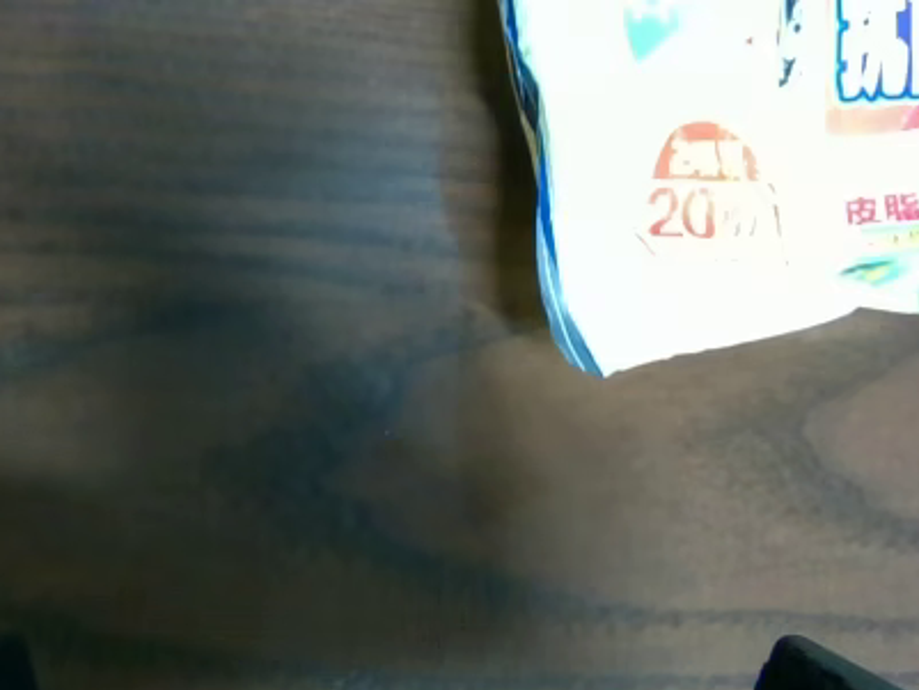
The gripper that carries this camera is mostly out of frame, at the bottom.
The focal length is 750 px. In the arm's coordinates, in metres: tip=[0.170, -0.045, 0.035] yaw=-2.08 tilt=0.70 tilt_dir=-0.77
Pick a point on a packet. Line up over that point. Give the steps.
Packet: at (814, 159)
Going straight down, the gripper lands at: (331, 644)
Error right in the image ≈ 0.094 m
Error up in the image ≈ 0.098 m
Image right, in the arm's axes = (cos(yaw), sin(yaw)) = (cos(-2.08), sin(-2.08)) = (-0.487, -0.873)
Image up, in the arm's axes = (-sin(yaw), cos(yaw)) = (0.873, -0.487)
Move = error right * image right + error up * image up = 0.094 * (-0.487, -0.873) + 0.098 * (0.873, -0.487) = (0.040, -0.130) m
New position = tip + move = (0.170, -0.045) + (0.040, -0.130) = (0.210, -0.175) m
Distance to move = sqrt(0.040^2 + (-0.130)^2) = 0.136 m
Already lined up (within 0.02 m)? 0.136 >= 0.02, so no
